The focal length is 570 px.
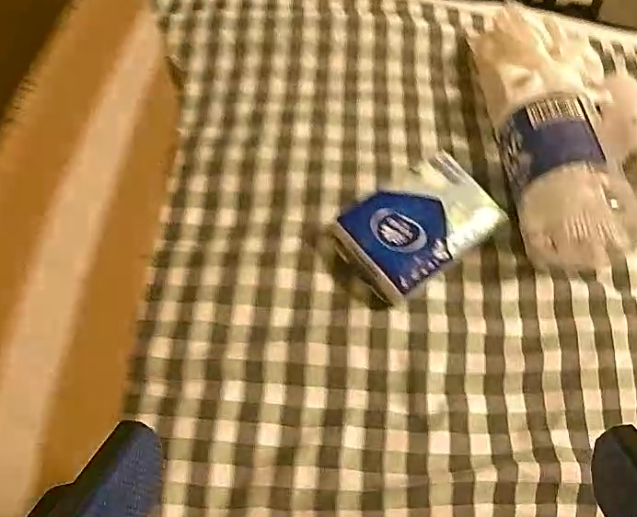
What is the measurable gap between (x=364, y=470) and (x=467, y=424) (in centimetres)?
5.0

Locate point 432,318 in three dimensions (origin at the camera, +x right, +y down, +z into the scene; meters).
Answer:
(0.054, 0.029, 0.265)

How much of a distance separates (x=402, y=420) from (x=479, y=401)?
36 mm

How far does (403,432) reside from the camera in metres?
0.23

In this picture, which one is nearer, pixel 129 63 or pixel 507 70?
pixel 129 63

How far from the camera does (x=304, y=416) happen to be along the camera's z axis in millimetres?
238

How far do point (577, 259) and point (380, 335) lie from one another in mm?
106

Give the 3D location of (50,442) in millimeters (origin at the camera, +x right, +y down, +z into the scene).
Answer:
(-81, 54, 149)

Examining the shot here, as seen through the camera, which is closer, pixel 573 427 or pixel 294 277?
pixel 573 427

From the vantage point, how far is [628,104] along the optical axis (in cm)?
28.3

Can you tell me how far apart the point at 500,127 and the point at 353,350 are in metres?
0.14

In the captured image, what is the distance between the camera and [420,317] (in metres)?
0.27

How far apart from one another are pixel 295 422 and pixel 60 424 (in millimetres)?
108

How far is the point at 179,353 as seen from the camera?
25.7 cm

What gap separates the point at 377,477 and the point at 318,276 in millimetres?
102

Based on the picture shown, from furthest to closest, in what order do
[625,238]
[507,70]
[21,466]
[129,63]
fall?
1. [507,70]
2. [625,238]
3. [129,63]
4. [21,466]

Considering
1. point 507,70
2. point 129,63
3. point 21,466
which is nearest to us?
point 21,466

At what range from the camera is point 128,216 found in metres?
0.22

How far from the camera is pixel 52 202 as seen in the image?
15.7cm

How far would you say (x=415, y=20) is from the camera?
0.36m

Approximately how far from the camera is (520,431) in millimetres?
230

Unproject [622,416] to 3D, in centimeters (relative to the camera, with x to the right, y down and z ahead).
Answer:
(13.9, 7.3, 22.7)
